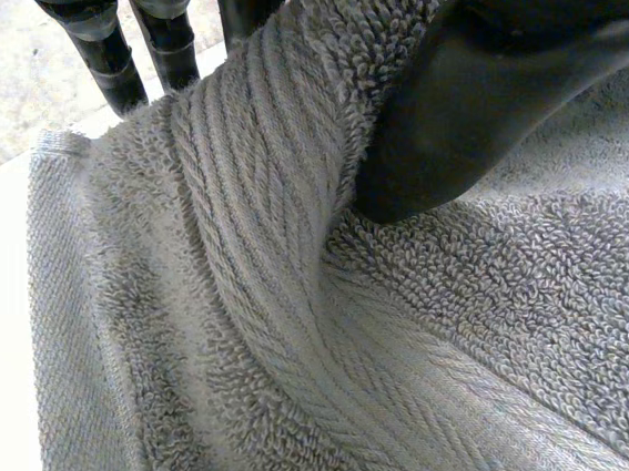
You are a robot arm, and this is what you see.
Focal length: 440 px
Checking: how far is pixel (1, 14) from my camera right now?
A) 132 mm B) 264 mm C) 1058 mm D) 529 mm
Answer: D
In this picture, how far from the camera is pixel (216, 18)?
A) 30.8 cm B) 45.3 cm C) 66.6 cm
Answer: C
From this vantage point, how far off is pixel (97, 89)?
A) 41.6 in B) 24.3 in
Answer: B
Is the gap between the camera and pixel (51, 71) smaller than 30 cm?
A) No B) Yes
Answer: A
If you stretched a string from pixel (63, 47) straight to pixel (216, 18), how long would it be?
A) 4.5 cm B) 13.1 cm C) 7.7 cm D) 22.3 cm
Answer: D
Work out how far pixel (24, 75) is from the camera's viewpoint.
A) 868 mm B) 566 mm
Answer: B
